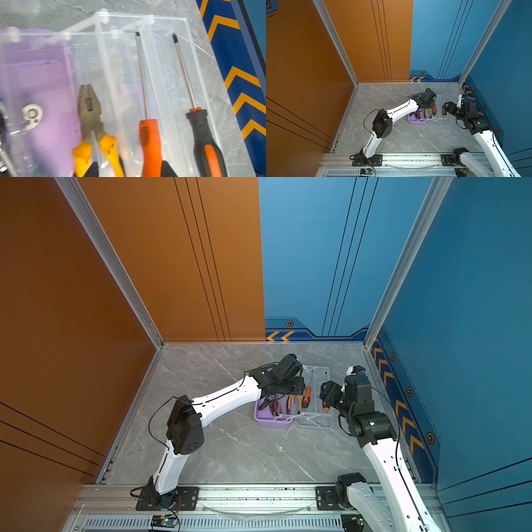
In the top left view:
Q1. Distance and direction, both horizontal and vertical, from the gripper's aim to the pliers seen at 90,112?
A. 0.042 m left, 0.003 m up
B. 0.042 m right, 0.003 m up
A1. A. 0.042 m left, 0.003 m up

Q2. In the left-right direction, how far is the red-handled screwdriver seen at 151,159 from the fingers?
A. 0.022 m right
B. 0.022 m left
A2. A. 0.022 m right

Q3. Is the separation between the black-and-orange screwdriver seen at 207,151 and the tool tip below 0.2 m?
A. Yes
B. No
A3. A. Yes

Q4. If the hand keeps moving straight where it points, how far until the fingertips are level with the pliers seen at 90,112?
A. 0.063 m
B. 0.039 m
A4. A. 0.063 m

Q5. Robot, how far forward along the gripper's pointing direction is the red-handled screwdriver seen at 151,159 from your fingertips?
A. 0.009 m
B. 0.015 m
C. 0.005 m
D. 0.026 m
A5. D. 0.026 m

